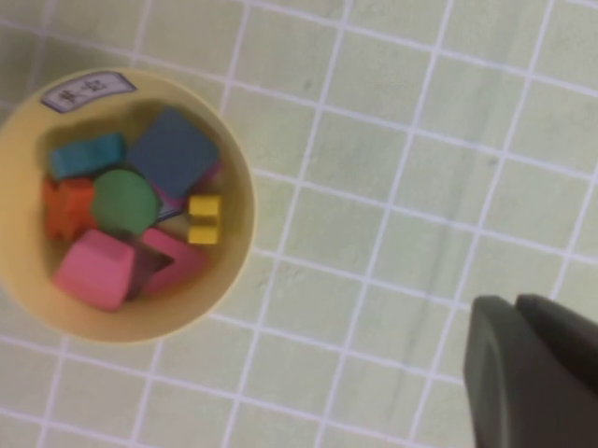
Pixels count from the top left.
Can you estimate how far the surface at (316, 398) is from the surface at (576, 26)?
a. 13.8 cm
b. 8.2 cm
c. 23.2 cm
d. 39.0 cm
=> c
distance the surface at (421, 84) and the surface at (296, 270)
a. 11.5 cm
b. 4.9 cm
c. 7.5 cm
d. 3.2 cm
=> a
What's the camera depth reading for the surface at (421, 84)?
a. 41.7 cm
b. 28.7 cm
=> b
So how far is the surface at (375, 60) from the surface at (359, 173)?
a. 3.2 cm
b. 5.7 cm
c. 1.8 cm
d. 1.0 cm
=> b
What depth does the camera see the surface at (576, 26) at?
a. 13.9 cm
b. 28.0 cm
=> b
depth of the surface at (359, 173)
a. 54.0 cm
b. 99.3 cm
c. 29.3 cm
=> c
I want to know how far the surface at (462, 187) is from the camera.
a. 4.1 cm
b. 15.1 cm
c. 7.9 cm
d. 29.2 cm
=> d
